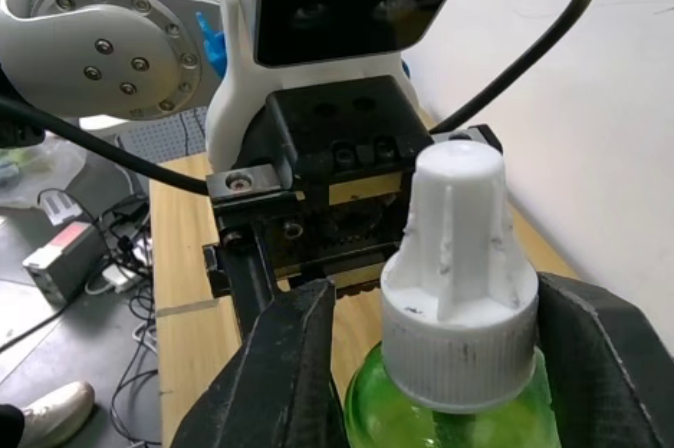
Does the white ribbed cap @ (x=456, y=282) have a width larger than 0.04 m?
no

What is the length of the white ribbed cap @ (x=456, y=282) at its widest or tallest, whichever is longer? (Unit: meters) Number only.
0.05

